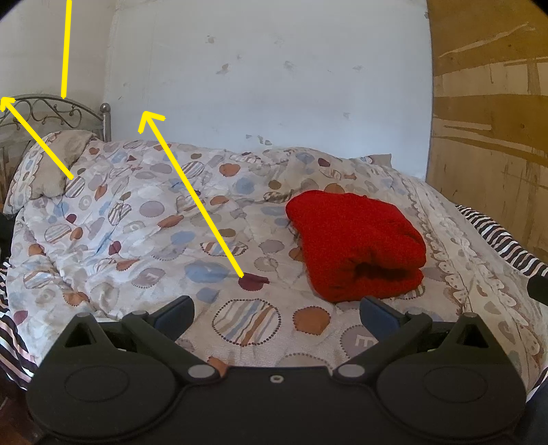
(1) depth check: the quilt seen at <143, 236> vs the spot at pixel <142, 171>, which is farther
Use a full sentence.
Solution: Of the quilt seen at <143, 236> and the spot at pixel <142, 171>, the one with the larger depth is the spot at pixel <142, 171>.
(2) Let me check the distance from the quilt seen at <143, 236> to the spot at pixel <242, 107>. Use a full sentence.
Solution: The quilt seen at <143, 236> and the spot at pixel <242, 107> are 127.6cm apart.
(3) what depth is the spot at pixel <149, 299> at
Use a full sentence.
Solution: The camera sees the spot at pixel <149, 299> at a depth of 33.2cm.
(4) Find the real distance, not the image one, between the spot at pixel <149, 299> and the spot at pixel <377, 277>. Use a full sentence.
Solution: Measured in 3D, the distance from the spot at pixel <149, 299> to the spot at pixel <377, 277> is 32.6cm.
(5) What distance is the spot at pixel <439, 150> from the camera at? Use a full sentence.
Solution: Looking through the camera, the spot at pixel <439, 150> is about 131.8cm away.
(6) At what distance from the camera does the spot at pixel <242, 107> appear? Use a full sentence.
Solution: From the lens, the spot at pixel <242, 107> is about 145.6cm away.
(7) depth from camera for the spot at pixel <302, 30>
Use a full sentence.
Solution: From where the picture was taken, the spot at pixel <302, 30> is about 123.3cm away.
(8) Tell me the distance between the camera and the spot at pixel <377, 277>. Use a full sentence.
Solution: Relative to the camera, the spot at pixel <377, 277> sits at a depth of 33.3cm.
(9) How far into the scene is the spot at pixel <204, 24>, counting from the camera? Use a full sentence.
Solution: Looking through the camera, the spot at pixel <204, 24> is about 122.3cm away.
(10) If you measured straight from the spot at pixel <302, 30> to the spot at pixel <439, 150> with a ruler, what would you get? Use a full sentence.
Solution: In the real scene, the spot at pixel <302, 30> and the spot at pixel <439, 150> are separated by 115.9cm, point to point.
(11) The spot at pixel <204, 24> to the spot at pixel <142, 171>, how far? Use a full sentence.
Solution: The distance of the spot at pixel <204, 24> from the spot at pixel <142, 171> is about 135.7cm.
